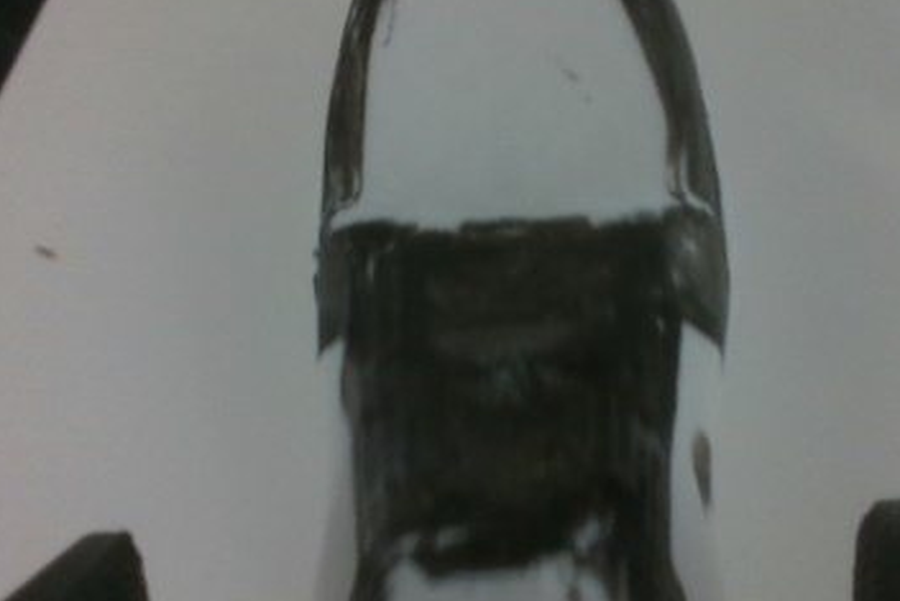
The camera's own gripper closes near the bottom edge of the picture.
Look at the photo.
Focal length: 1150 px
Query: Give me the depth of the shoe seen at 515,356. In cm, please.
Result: 11.1 centimetres.
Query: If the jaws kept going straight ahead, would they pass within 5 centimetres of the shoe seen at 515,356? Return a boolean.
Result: True
